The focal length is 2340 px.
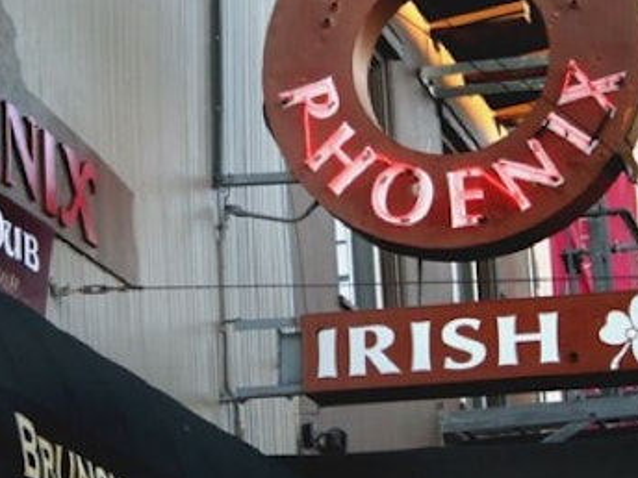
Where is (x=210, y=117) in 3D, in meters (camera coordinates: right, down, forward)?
(-0.60, -0.67, 12.90)

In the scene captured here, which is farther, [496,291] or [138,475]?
[496,291]

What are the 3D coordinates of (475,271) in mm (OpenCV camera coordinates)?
(1280, 265, 19186)

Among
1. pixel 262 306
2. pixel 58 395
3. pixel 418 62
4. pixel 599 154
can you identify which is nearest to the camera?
pixel 58 395

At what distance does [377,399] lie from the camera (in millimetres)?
11349

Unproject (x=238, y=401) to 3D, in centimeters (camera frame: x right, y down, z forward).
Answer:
(-43, 87, 1251)

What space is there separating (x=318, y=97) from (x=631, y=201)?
1358cm

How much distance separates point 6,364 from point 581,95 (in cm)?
501

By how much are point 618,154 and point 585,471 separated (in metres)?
1.98

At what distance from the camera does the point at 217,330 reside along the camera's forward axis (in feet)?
41.4

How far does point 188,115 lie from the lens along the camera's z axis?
12.5m

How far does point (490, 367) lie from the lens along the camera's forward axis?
1117 centimetres

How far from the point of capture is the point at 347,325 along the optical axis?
1136 cm

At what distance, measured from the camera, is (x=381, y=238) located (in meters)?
11.6

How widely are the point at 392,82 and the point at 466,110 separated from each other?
2859 mm

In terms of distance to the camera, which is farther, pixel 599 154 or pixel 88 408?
pixel 599 154

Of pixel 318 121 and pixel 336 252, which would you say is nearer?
pixel 318 121

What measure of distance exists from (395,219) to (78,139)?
1.72 meters

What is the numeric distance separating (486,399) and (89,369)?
10.6 meters

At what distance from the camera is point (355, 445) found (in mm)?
15520

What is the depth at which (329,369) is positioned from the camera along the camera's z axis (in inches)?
445

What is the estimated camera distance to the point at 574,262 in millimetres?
20602

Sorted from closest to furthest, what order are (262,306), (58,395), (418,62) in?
(58,395) → (262,306) → (418,62)
